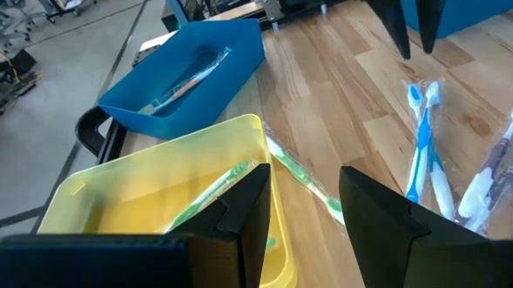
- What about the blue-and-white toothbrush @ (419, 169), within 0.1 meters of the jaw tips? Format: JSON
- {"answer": false}
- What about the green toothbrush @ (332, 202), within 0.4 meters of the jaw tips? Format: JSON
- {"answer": true}
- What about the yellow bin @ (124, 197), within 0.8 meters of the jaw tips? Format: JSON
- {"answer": true}
